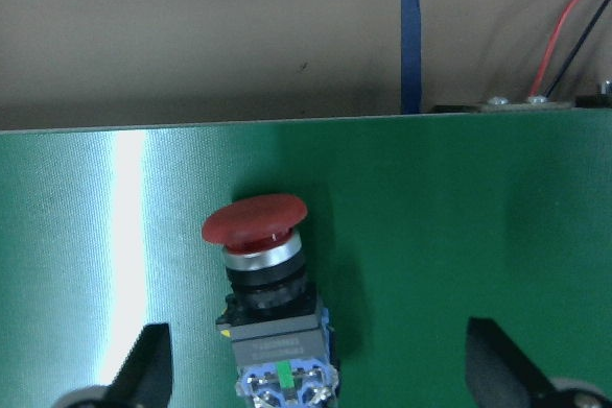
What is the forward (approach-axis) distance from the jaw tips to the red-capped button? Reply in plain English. Still 19 millimeters.
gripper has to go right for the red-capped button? no
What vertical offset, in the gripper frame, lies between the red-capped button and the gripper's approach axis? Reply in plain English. Target offset 31 millimeters up.
